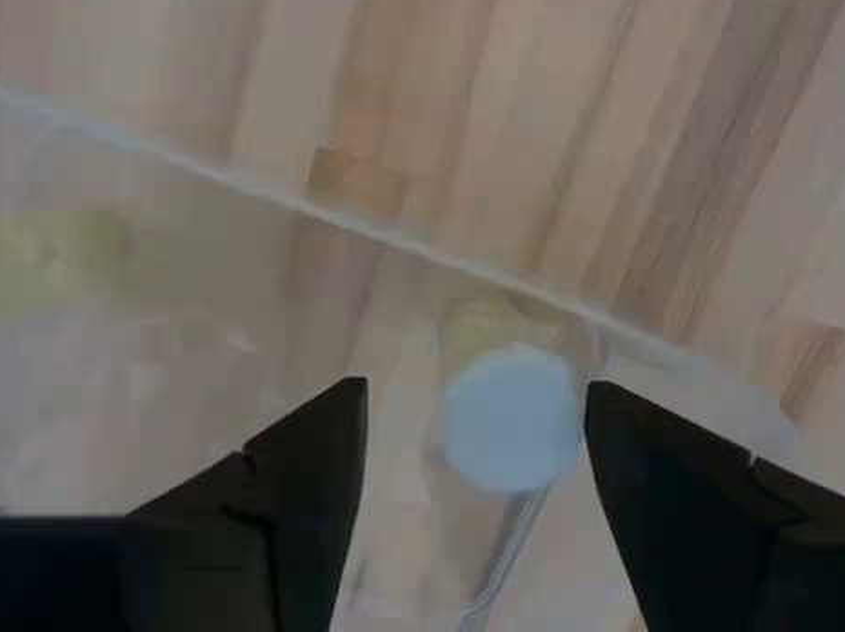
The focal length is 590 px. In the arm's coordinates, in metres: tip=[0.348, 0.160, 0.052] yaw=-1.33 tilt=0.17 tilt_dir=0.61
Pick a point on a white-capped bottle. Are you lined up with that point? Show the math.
White-capped bottle: at (511, 414)
Going straight down, the gripper lands at: (489, 413)
Error right in the image: about 0.004 m
Error up in the image: about 0.002 m
Image right, in the arm's axes = (cos(yaw), sin(yaw)) = (cos(-1.33), sin(-1.33)) = (0.238, -0.971)
Image up, in the arm's axes = (-sin(yaw), cos(yaw)) = (0.971, 0.238)
Move = error right * image right + error up * image up = 0.004 * (0.238, -0.971) + 0.002 * (0.971, 0.238) = (0.003, -0.003) m
Target = tip + move = (0.348, 0.160) + (0.003, -0.003) = (0.351, 0.157) m
Length of the move = sqrt(0.003^2 + (-0.003)^2) = 0.004 m
Lined up (within 0.02 m)? 0.004 < 0.02, so yes
